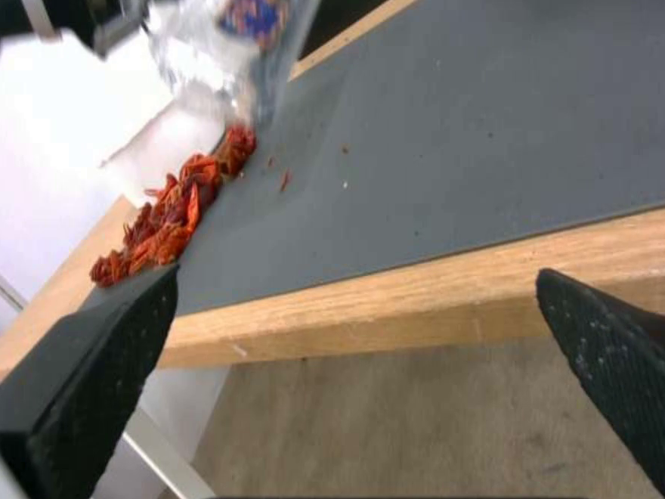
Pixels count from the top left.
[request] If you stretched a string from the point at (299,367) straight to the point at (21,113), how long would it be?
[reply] ~113 centimetres.
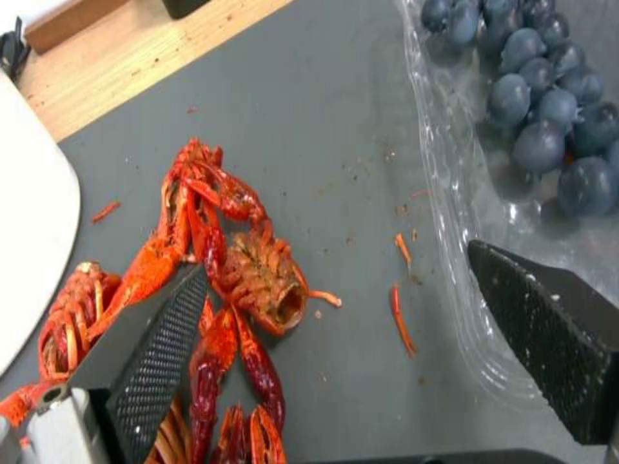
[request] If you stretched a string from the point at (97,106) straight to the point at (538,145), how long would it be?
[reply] ~38 centimetres.
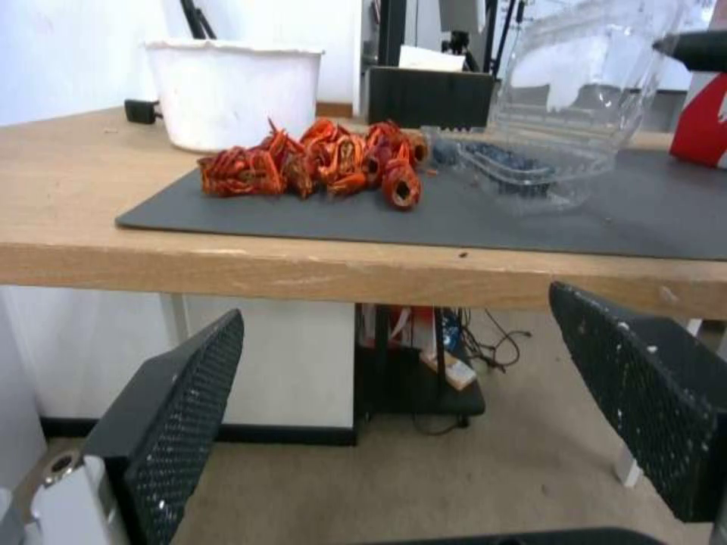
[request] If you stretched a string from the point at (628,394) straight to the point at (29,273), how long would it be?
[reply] ~31 centimetres.
